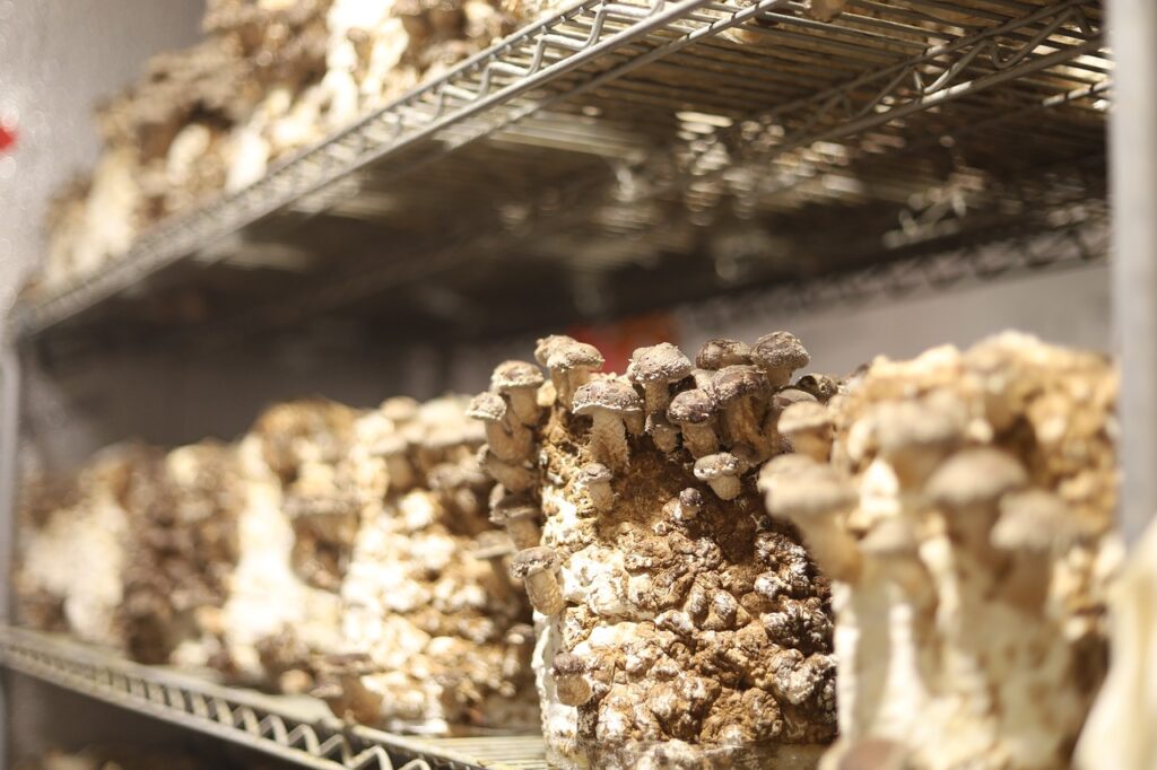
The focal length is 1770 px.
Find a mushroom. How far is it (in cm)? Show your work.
Position in the image: (814, 509)
Edge pixels: (779, 455), (857, 578)
Span in the image = sqrt((857 - 779)^2 + (578 - 455)^2) = 146 px
Physical span ≈ 6.0 cm
Depth = focal length * physical span / span in the image = 1770 * 6.0 / 146 = 72.7 cm
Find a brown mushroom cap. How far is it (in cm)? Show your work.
Position in the image: (974, 478)
Edge pixels: (925, 489), (1021, 466)
Span in the image = sqrt((1021 - 925)^2 + (489 - 466)^2) = 99 px
Physical span ≈ 3.8 cm
Depth = focal length * physical span / span in the image = 1770 * 3.8 / 99 = 67.9 cm
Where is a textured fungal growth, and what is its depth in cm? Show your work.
Position in the image: (670, 587)
Edge pixels: (566, 341), (719, 764)
Span in the image = sqrt((719 - 566)^2 + (764 - 341)^2) = 450 px
Physical span ≈ 22.4 cm
Depth = focal length * physical span / span in the image = 1770 * 22.4 / 450 = 88.1 cm
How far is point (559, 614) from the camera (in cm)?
93.8
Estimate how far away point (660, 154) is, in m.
1.186
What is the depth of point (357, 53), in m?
1.159
